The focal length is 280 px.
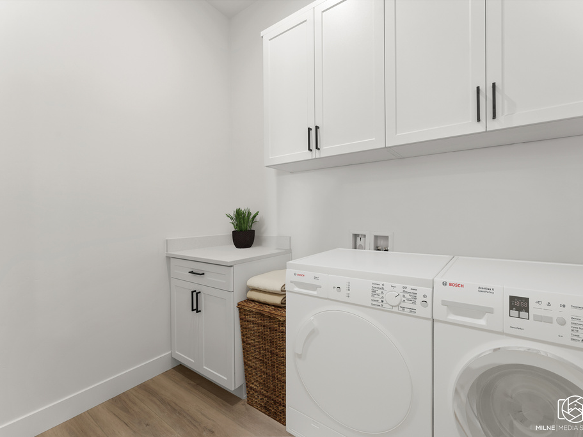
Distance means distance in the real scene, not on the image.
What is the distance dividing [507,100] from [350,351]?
3.91ft

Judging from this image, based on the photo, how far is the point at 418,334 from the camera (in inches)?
40.5

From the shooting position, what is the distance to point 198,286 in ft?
6.11

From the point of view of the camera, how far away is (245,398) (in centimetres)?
177

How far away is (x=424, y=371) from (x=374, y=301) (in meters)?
0.29

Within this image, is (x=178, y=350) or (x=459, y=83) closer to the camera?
(x=459, y=83)

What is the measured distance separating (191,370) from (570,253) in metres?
2.37

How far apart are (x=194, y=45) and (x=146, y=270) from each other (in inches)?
71.0

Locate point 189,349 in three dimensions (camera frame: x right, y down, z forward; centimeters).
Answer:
(-70, 90, 194)

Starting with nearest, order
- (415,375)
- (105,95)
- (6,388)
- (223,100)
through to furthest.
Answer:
(415,375) < (6,388) < (105,95) < (223,100)

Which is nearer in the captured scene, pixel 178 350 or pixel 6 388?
pixel 6 388

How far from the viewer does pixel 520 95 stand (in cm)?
107

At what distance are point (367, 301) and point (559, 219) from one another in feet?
3.17

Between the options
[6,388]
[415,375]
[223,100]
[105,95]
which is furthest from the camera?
[223,100]

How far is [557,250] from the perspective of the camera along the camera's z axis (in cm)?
126

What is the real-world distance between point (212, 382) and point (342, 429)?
1.05m

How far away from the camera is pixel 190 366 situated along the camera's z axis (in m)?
1.93

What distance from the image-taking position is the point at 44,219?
1535 millimetres

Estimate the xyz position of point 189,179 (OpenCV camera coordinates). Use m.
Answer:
(-0.81, -0.31, 2.25)

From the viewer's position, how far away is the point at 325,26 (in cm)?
157

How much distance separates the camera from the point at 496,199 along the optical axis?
4.57 ft

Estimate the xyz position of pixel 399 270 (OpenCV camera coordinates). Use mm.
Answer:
(457, 221, 1191)

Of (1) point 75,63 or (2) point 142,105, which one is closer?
(1) point 75,63
